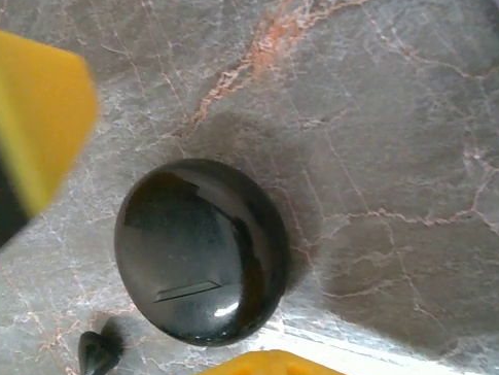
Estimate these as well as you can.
Which one is less deep in the scene, the black earbud or the black puck?

The black puck

What width must the gripper clear to close on the black puck? A rough figure will do.

5 cm

